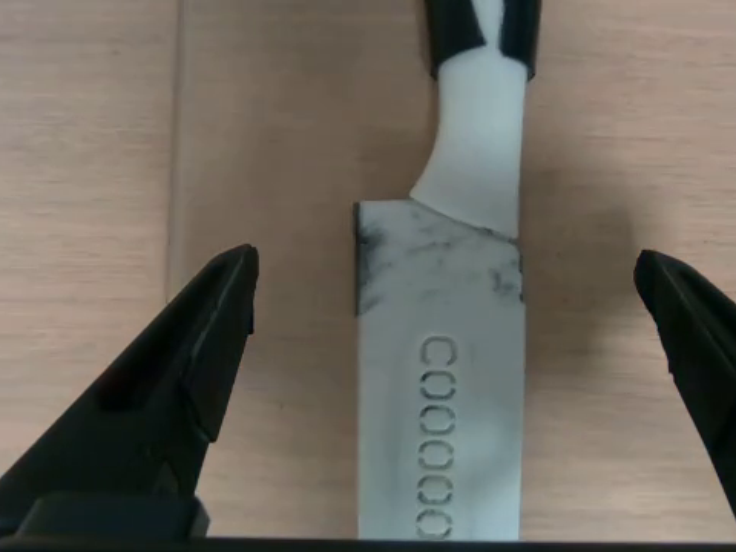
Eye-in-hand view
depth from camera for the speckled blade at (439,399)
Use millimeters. 138 millimeters.
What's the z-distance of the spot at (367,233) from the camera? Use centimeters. 14.4 centimeters.
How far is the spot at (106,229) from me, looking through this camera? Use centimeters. 16.2 centimeters.
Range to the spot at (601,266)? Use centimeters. 15.1 centimeters.
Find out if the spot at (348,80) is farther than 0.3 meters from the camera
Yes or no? No.
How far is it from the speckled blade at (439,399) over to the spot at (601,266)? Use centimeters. 6.7 centimeters.
